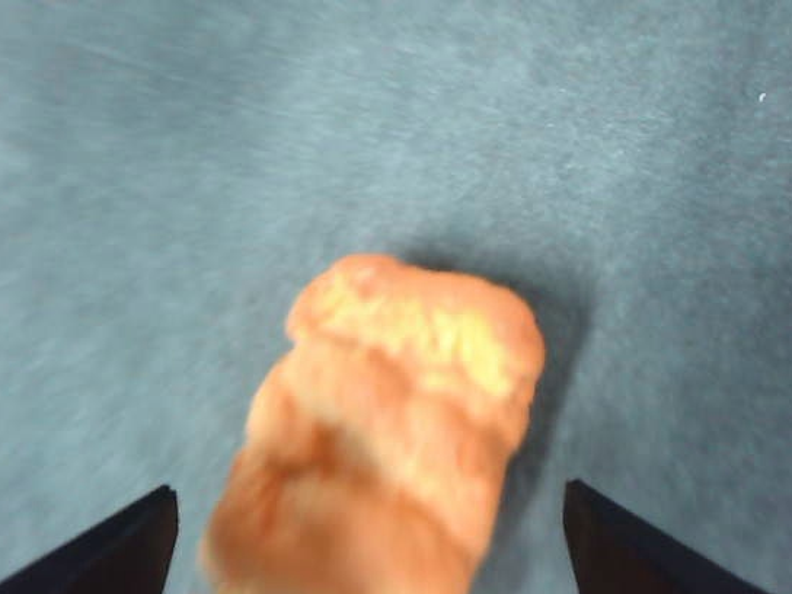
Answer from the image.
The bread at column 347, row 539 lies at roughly 12 cm from the camera.
